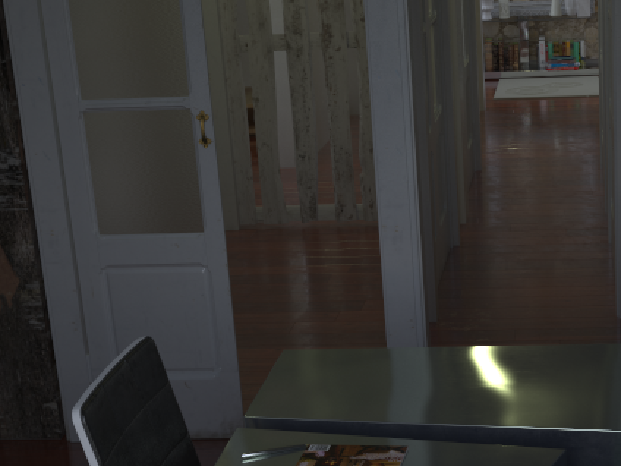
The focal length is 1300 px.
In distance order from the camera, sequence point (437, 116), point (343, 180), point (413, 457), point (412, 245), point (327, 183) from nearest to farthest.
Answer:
point (413, 457), point (412, 245), point (437, 116), point (343, 180), point (327, 183)

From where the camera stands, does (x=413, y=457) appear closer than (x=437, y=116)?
Yes

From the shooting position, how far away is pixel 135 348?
2.74 m

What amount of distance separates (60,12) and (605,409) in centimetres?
227

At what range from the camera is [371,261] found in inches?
256

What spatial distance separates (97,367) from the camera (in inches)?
179

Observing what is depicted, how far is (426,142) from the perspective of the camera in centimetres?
532

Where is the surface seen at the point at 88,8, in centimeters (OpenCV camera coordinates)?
(-69, -71, 423)

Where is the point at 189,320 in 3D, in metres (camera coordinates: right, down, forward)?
(-0.40, 0.29, 4.45)

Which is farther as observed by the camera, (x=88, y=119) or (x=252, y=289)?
(x=252, y=289)

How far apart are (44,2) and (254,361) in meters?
1.71

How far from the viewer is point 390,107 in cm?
410

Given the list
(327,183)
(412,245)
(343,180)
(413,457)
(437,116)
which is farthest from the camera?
(327,183)

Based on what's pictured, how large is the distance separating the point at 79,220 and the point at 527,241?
9.55 feet

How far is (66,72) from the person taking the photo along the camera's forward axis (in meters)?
4.28

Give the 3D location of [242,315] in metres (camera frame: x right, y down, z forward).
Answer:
(-0.30, 0.37, 5.83)

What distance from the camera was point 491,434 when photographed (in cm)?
282

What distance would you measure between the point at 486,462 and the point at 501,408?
28 centimetres

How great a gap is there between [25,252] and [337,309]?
5.60ft

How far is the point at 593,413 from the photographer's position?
2825 mm

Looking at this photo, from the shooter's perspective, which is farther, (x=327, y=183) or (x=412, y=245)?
(x=327, y=183)

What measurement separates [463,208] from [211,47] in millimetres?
1599

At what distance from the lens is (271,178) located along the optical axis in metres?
7.25
